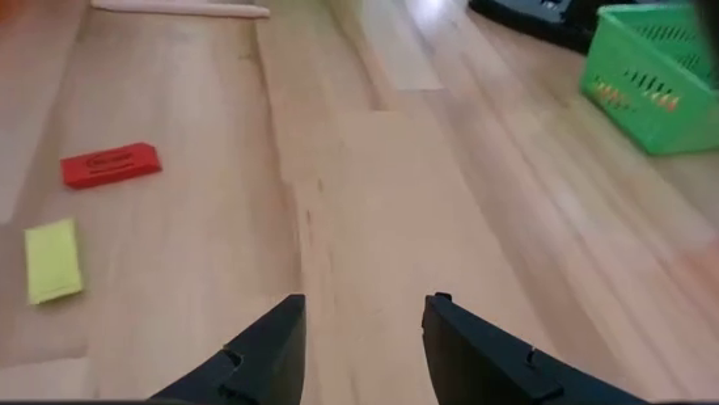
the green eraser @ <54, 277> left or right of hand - left
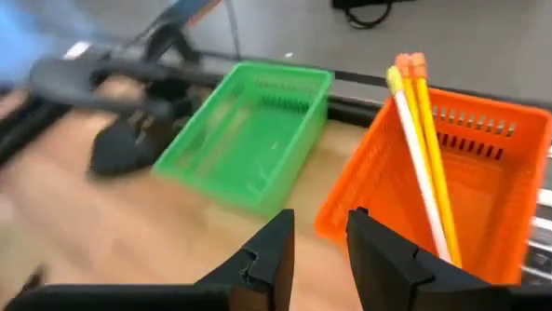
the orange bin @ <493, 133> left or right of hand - right
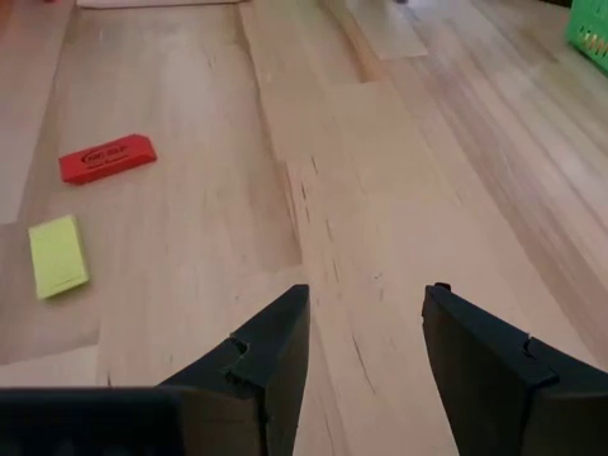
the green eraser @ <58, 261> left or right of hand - left
